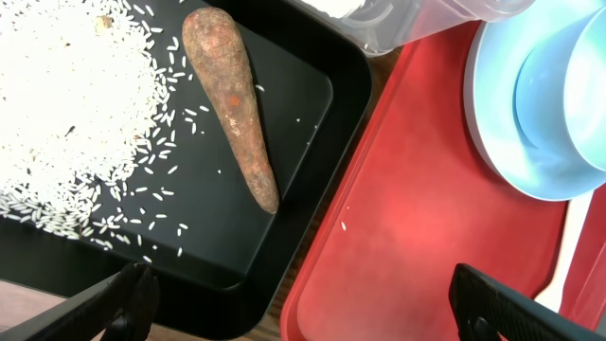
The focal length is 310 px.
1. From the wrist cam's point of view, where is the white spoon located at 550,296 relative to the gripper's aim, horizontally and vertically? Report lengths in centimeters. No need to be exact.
23 cm right, then 15 cm down
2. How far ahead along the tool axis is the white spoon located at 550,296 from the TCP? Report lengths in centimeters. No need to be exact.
approximately 13 cm
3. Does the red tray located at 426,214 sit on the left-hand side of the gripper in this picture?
nope
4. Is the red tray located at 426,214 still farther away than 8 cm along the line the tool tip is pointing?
yep
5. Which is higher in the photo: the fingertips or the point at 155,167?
the point at 155,167
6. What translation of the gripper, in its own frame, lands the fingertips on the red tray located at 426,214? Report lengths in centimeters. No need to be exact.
10 cm right, then 7 cm down, then 13 cm forward
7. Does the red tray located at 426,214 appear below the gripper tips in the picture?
nope
